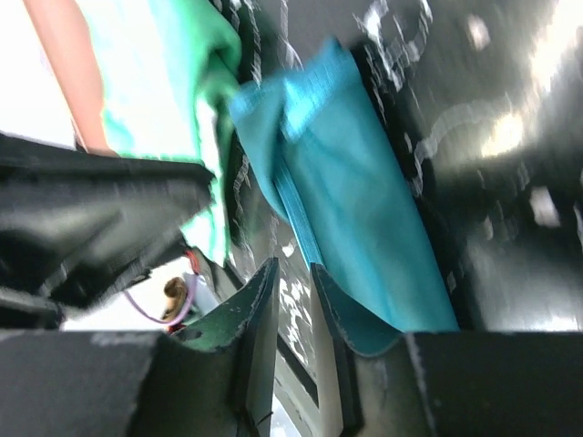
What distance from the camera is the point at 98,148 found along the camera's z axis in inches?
17.74

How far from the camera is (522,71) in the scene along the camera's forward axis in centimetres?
8.6

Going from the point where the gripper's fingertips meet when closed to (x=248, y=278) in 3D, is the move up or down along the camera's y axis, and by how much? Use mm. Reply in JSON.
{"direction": "down", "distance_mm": 37}

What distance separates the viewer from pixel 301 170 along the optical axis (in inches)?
6.32

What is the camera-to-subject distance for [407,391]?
3.1cm

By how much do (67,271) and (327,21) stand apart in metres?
0.14

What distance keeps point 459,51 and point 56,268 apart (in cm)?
16.0

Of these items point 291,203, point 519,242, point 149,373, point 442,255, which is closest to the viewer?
point 149,373

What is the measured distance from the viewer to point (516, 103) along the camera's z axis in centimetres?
9.0

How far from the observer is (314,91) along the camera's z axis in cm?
12.6

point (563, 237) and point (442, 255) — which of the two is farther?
point (442, 255)

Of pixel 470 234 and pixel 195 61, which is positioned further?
pixel 195 61

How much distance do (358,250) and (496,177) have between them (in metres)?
0.06

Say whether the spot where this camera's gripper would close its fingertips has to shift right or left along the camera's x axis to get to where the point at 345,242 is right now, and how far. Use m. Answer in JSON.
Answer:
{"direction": "right", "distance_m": 0.023}

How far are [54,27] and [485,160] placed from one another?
1.340 ft

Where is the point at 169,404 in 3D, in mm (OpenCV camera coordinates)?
(-12, 17, 34)

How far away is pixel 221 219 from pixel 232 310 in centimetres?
21.8

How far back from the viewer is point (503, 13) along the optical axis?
0.09 m

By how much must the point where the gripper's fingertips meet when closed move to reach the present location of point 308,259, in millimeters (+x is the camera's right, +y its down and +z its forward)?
(8, -1, 29)

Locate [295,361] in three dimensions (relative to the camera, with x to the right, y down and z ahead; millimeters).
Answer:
(0, 137, 349)

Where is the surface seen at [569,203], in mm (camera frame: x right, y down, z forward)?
(69, -5, 89)

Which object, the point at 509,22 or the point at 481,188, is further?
the point at 481,188

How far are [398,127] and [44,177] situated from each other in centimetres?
12.9

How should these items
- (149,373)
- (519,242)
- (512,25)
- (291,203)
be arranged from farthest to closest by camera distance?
(291,203) > (519,242) > (512,25) > (149,373)

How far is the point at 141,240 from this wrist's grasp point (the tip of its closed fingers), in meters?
0.07

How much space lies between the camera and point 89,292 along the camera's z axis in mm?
147

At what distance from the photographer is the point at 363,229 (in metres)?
0.14
